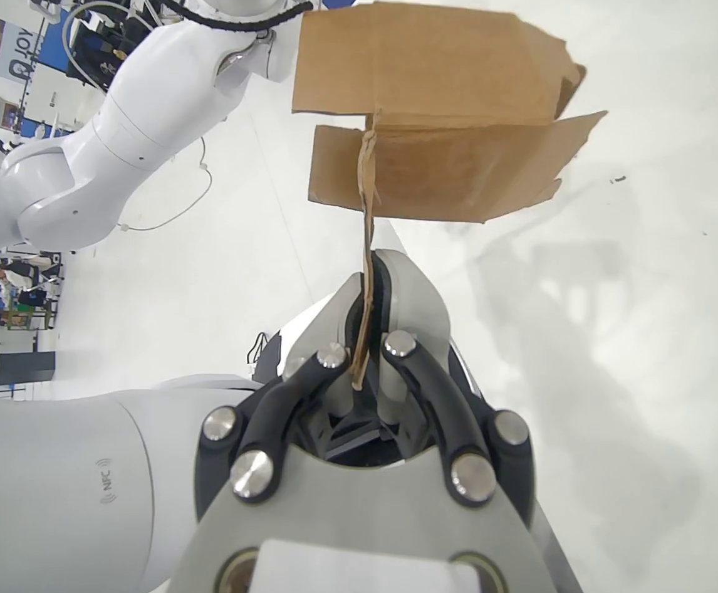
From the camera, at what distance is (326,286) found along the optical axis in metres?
1.353

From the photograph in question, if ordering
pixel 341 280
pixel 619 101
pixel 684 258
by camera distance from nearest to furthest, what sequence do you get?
1. pixel 684 258
2. pixel 619 101
3. pixel 341 280

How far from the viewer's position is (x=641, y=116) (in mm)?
240

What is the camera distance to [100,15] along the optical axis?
9.477ft

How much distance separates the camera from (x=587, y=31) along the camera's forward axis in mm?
261

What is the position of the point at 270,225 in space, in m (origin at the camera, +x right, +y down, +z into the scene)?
(-0.471, -0.386, 1.630)

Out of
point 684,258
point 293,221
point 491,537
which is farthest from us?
point 293,221

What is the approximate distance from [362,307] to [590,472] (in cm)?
29.0

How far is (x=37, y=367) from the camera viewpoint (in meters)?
4.192

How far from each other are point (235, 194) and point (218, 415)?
2050 millimetres

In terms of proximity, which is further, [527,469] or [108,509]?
[108,509]

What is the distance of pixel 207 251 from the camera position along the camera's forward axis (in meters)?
2.011

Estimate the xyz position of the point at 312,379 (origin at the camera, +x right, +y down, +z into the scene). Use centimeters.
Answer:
(-1.2, 2.3, 8.3)

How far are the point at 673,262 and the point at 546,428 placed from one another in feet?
0.575

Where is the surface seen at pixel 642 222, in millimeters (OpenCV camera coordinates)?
(240, -62, 241)

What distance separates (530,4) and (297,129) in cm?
149.7

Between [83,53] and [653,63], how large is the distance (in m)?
5.038

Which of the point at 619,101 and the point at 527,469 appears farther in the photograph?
the point at 619,101

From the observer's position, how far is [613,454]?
251 mm

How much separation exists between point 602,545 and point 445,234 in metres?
0.314

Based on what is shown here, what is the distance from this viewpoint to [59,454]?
0.253m

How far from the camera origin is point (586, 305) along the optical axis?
264 millimetres

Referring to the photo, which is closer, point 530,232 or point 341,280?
point 530,232
